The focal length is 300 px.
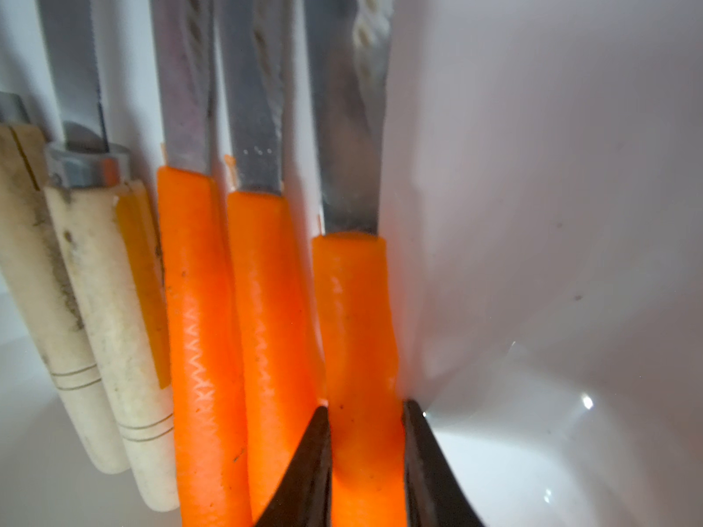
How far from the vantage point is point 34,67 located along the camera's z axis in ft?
0.291

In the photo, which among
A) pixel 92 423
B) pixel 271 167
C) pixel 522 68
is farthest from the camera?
pixel 92 423

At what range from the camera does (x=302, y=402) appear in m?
0.089

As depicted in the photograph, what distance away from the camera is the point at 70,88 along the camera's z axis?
0.076m

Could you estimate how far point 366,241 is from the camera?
0.071m

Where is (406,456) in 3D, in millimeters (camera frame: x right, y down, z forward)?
(16, 51, 84)

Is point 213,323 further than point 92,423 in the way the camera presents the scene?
No

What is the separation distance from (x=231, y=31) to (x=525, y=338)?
0.311ft

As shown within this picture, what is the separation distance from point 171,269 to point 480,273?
0.082 metres

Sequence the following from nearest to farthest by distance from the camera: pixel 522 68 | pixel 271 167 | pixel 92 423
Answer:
1. pixel 522 68
2. pixel 271 167
3. pixel 92 423

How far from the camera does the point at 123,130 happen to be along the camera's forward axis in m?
0.085

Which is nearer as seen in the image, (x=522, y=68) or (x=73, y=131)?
(x=522, y=68)

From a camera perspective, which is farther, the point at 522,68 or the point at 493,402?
the point at 493,402

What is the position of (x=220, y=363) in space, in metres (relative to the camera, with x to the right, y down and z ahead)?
(-0.039, 0.028, 0.092)

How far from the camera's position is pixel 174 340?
9.0 centimetres

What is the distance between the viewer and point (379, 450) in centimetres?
8.1

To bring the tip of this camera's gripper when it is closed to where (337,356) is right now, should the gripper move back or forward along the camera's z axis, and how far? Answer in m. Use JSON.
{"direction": "back", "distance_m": 0.019}

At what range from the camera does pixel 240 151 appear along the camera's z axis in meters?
0.073

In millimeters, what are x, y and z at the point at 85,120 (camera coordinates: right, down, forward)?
(-67, -34, 78)

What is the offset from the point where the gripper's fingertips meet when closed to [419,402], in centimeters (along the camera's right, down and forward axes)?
(1.5, -0.8, -0.5)

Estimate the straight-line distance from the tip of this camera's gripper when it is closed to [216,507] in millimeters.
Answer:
60

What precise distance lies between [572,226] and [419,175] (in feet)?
0.110

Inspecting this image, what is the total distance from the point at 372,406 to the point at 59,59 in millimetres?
111

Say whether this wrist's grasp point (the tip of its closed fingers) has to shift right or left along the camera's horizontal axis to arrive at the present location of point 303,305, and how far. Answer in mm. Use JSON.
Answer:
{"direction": "left", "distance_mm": 20}

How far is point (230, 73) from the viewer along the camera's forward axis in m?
0.068

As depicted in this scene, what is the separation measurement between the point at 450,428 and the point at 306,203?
77 millimetres

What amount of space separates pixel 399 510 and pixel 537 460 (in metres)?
0.042
